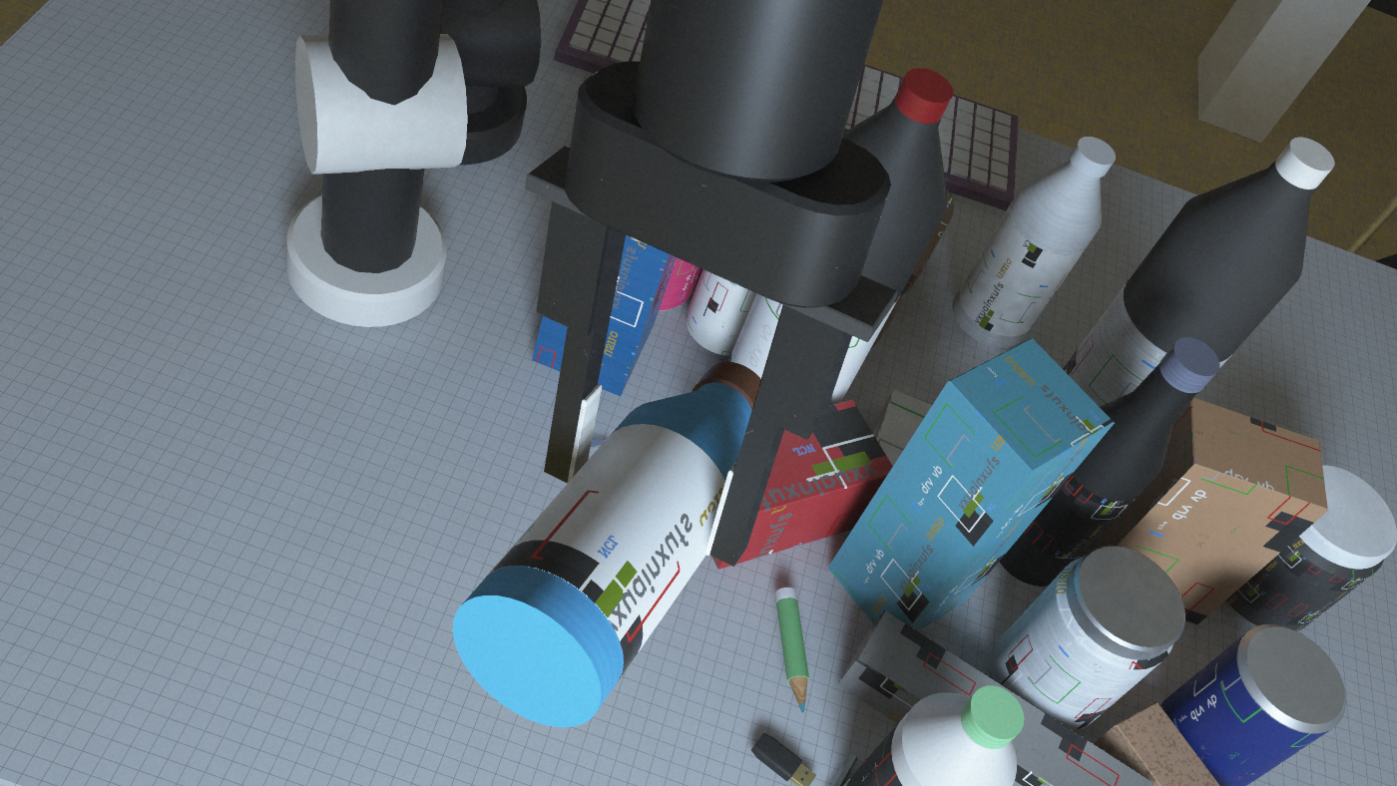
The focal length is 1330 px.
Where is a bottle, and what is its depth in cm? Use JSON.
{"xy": [1034, 247], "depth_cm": 101.6}
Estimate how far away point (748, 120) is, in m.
0.348
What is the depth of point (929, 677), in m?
0.846
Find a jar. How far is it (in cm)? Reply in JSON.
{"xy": [1091, 635], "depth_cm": 80.4}
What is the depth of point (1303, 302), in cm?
124.2
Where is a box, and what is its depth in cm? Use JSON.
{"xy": [968, 486], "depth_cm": 77.9}
